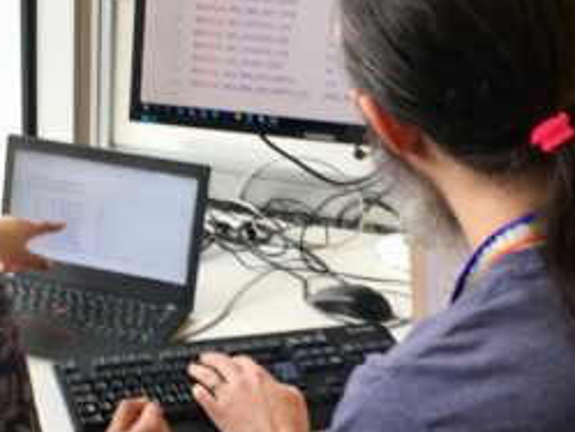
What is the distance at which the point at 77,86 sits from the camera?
94.0 inches

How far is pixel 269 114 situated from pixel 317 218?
279 mm

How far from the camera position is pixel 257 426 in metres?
1.18

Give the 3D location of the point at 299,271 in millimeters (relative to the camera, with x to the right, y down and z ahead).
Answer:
(17, 84, 1689)

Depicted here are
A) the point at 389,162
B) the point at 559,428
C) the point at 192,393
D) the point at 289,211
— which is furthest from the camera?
the point at 289,211

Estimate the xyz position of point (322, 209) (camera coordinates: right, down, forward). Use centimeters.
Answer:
(6, -1, 192)

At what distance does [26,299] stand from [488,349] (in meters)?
0.83

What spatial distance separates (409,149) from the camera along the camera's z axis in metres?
0.96

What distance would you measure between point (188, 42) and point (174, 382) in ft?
1.99

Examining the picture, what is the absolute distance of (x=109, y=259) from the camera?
151 centimetres

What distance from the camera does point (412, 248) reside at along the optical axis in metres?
1.52

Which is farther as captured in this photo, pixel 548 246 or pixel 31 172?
pixel 31 172

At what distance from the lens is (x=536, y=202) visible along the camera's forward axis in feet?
2.98

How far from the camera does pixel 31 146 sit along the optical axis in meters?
1.50

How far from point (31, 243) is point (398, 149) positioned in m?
0.71

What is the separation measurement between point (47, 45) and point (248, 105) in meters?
0.85

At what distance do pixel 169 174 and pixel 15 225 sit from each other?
0.22m

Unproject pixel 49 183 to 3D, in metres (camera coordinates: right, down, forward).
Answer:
(-0.32, -0.04, 1.51)

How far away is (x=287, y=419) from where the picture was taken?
1.18 metres

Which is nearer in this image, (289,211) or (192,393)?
(192,393)

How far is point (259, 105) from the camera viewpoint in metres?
1.69

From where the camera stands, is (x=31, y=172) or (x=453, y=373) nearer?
(x=453, y=373)

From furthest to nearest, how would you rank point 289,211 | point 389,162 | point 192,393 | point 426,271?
point 289,211 > point 426,271 > point 192,393 > point 389,162
